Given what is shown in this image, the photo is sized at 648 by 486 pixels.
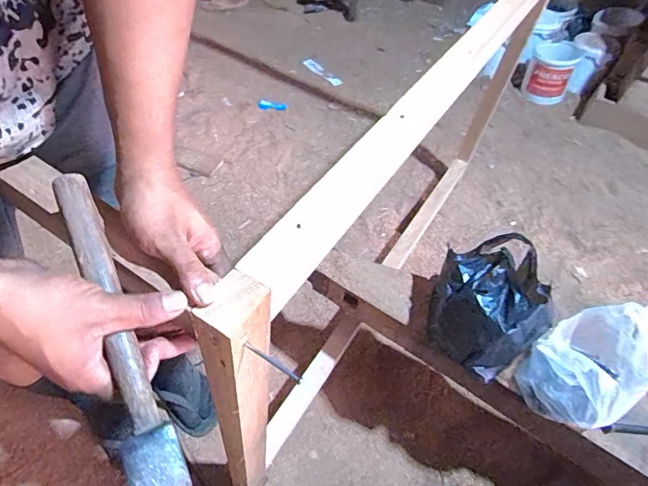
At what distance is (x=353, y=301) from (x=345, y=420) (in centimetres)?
32.0

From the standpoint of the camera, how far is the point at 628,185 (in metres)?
1.553

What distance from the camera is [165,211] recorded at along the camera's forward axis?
0.350 meters

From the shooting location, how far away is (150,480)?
0.912 feet

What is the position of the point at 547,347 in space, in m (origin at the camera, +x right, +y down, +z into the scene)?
(0.314, 0.148, 0.650)

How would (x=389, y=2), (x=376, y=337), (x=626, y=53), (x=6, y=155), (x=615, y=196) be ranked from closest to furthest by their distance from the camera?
(x=6, y=155) < (x=376, y=337) < (x=615, y=196) < (x=626, y=53) < (x=389, y=2)

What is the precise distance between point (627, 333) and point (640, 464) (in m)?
0.184

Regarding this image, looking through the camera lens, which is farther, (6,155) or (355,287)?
(355,287)

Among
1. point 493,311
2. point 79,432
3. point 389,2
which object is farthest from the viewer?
point 389,2

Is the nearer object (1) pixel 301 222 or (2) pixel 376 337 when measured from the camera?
(1) pixel 301 222

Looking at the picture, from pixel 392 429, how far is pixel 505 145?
1.218m

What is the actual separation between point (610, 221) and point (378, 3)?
1.755 meters

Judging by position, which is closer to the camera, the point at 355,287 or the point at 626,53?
the point at 355,287

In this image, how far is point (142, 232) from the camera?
343mm

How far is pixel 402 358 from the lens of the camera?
3.582 feet

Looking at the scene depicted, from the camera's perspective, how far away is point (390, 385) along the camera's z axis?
1.048m

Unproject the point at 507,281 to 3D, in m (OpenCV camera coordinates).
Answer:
(0.270, 0.057, 0.673)

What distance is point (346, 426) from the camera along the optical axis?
0.977m

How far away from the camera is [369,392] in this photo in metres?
1.045

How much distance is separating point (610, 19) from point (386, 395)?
1.957 metres

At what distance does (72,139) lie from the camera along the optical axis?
0.476 meters

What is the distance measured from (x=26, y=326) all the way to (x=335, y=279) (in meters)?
0.613

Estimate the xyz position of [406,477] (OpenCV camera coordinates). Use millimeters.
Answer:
(165, 475, 902)
